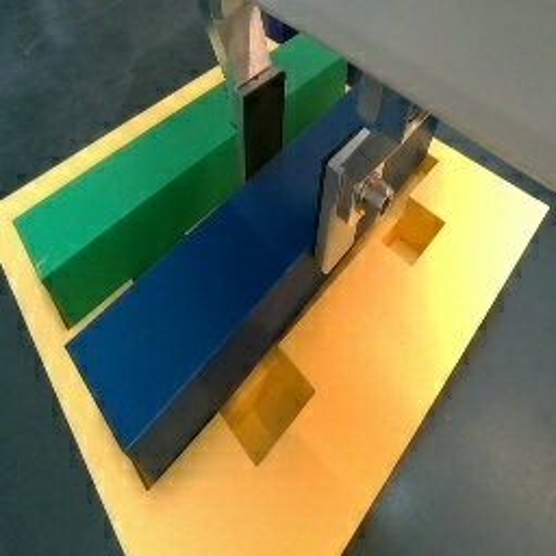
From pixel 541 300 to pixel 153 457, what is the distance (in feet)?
0.793

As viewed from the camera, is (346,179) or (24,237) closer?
(346,179)

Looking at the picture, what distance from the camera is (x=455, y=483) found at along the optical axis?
0.169 m

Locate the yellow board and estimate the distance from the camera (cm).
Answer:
(413, 372), 14.1 cm

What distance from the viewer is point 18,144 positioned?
0.902ft

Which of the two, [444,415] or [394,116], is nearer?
[394,116]

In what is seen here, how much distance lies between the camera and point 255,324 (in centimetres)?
12.3

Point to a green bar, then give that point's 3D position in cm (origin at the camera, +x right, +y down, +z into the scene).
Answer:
(155, 185), at (-5.6, -3.4, 16.2)

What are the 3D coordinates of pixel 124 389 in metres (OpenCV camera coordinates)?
(-0.043, 0.024, 0.099)

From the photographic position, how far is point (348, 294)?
160mm

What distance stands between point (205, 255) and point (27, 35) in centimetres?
27.6

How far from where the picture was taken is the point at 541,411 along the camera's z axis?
0.184 m

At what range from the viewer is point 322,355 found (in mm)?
146

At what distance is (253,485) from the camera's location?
0.403 feet

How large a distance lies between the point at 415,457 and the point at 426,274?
0.072 meters

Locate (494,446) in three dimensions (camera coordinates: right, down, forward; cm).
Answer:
(11.7, 6.5, 17.6)

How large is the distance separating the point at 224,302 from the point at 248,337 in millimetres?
14

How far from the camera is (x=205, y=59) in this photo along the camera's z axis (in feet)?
1.156

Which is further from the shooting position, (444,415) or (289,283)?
(444,415)
